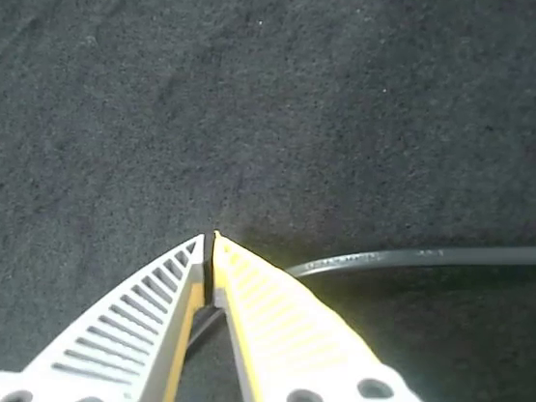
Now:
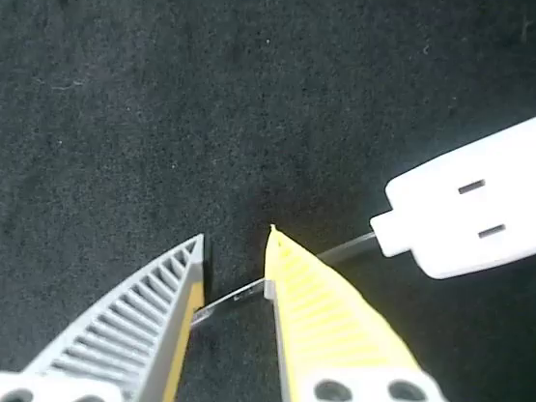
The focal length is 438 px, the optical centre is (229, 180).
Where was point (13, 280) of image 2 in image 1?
[148, 150]
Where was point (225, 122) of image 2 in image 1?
[465, 63]
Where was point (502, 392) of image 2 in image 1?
out of view
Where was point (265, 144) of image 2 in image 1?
[503, 104]
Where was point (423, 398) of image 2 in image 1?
on the gripper
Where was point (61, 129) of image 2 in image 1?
[267, 9]
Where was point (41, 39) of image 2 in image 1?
out of view
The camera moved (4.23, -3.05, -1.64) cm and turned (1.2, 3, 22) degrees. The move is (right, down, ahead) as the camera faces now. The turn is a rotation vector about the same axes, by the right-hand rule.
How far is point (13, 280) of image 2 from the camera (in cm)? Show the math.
In image 1: (148, 150)
Lens distortion: small
Without the rotation = (148, 150) rotated by (-1.2, -3, -22) degrees = (121, 196)
Parallax in x = 121 - 13 = 108 px
Pixels from centre = 121 - 229 = -108 px
Depth = (focal length × move right - pixels from centre × move ahead) / parallax = (438 × 4.23 - (-108) × (-1.64)) / 108 = (1852.74 - 177.12) / 108 = 1675.62 / 108 = 15.5 cm
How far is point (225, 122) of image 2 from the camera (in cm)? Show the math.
In image 1: (465, 63)
Lens distortion: small
Without the rotation = (465, 63) rotated by (-1.2, -3, -22) degrees = (378, 2)
Parallax in x = 378 - 225 = 153 px
Pixels from centre = 378 - 229 = 149 px
Depth = (focal length × move right - pixels from centre × move ahead) / parallax = (438 × 4.23 - 149 × (-1.64)) / 153 = (1852.74 - (-244.36)) / 153 = 2097.1 / 153 = 13.7 cm
